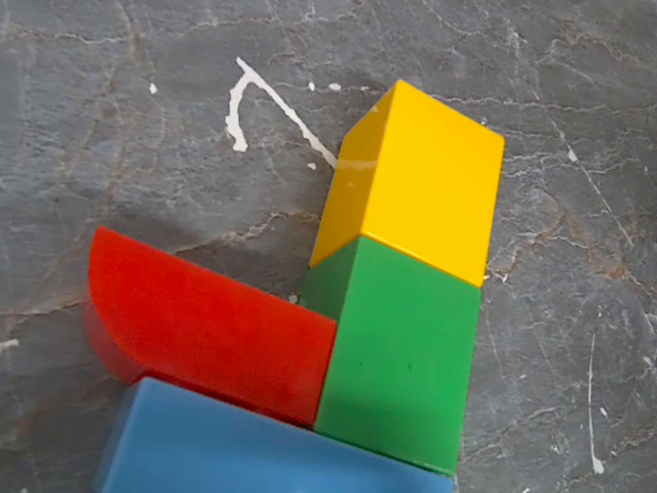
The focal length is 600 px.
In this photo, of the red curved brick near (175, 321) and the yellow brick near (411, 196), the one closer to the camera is the red curved brick.
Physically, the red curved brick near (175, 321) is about 2 inches in length.
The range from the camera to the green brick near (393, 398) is 5 inches.
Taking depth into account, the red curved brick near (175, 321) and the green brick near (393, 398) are 2 inches apart.
